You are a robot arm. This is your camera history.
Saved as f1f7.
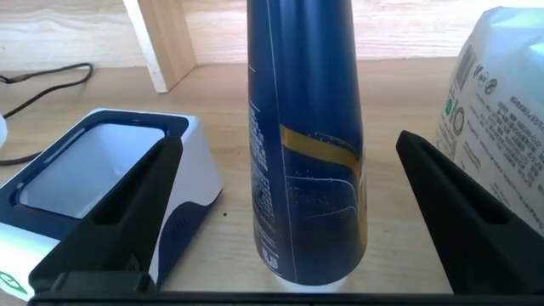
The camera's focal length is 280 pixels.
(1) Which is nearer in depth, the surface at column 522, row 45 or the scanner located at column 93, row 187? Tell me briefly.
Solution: It's the surface at column 522, row 45.
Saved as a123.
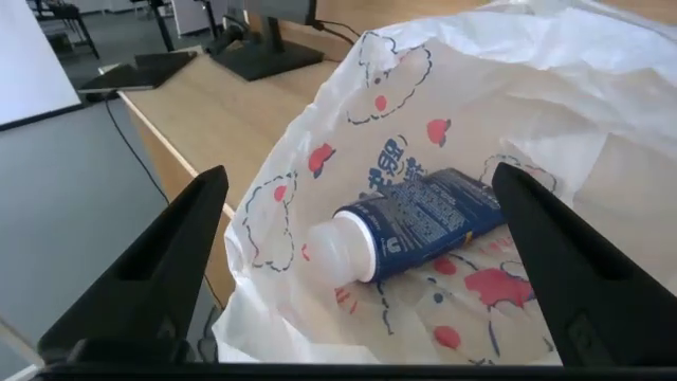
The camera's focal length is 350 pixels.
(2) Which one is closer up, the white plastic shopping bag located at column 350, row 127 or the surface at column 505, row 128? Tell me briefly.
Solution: The white plastic shopping bag located at column 350, row 127, by the look of it.
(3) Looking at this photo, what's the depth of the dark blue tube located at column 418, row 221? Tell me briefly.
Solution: 0.259 meters.
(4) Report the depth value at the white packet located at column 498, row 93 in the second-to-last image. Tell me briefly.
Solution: It's roughly 0.124 meters from the lens.
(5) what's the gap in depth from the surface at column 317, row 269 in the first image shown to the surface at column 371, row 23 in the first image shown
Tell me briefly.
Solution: The surface at column 371, row 23 in the first image shown sits 0.228 meters further back.
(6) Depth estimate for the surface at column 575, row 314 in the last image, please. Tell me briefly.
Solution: About 0.079 meters from the camera.
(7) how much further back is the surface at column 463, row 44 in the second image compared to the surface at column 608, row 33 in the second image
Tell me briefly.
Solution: Around 0.044 meters deeper.
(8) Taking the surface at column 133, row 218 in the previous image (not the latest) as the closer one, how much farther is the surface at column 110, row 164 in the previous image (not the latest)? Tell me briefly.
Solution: It's 0.113 meters farther away.
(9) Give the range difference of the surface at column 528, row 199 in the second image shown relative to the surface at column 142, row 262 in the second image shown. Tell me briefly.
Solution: 0.021 meters.
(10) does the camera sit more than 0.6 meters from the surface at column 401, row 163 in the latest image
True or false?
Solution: False
